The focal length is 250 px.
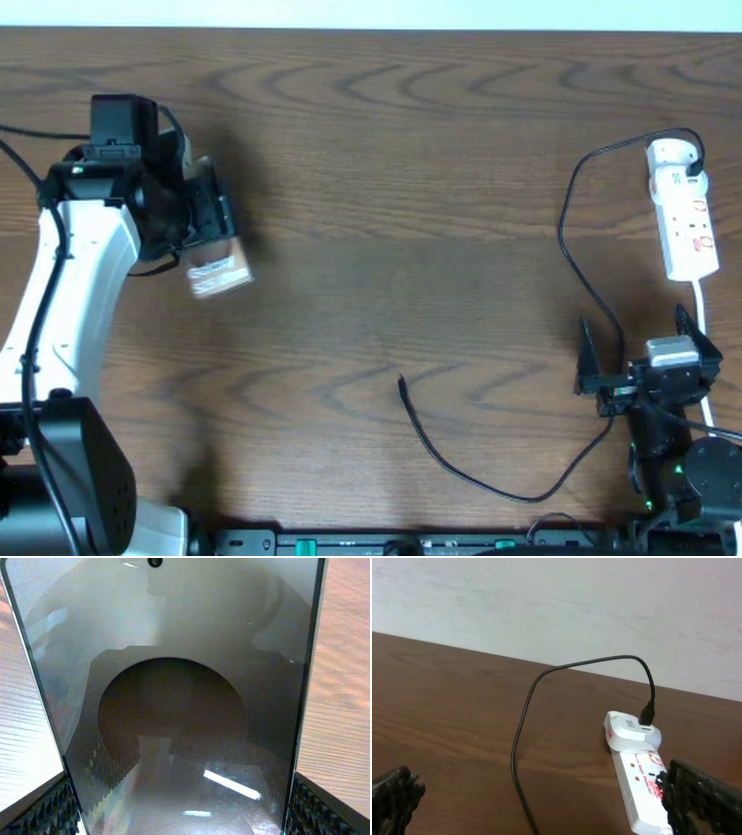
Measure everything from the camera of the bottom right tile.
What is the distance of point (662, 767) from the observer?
35.0 centimetres

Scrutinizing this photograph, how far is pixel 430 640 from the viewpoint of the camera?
0.603 m

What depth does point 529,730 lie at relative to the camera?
39.5cm

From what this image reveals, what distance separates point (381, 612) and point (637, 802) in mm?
672

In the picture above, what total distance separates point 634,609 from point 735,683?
1.055 ft

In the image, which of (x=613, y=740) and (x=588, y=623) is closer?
(x=613, y=740)

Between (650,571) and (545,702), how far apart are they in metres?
0.349

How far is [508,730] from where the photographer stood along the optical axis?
0.383m

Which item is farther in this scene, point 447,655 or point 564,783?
point 447,655

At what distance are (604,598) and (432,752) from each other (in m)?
0.461

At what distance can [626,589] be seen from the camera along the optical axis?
54.7 centimetres

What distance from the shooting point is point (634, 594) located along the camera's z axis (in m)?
0.552

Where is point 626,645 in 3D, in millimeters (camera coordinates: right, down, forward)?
(163, -121, 609)

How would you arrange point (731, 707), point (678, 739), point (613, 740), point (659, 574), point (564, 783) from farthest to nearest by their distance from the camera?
point (731, 707), point (659, 574), point (678, 739), point (613, 740), point (564, 783)

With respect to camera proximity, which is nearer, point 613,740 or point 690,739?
point 613,740

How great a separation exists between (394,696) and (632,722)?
378 mm

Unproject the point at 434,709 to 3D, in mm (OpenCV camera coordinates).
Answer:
(-198, 21, 386)

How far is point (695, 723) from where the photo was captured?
53.4 cm

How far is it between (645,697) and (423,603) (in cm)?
55.9

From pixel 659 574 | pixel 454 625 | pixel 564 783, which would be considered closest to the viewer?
pixel 564 783

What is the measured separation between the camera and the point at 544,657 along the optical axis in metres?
0.625

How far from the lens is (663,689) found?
64.4cm

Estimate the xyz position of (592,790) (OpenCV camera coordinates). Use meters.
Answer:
(0.044, 0.118, 0.321)
